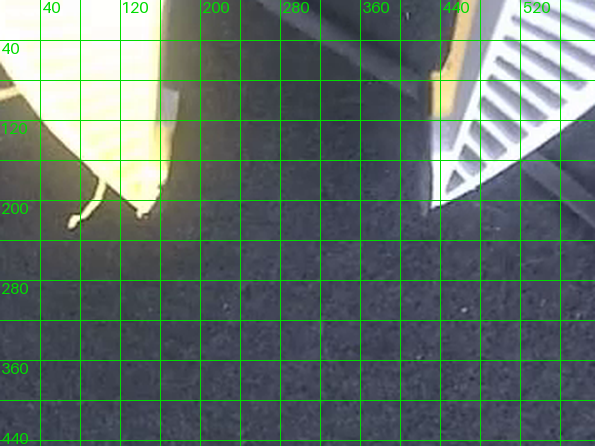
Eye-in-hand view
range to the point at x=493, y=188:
6 inches.
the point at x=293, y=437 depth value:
7 inches.
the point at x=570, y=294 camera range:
6 inches.
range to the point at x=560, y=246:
6 inches.
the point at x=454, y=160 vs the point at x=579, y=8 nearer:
The point at x=579, y=8.
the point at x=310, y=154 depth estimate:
7 inches.
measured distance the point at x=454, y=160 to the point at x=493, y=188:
2 inches.
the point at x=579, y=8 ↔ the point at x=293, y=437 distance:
5 inches.
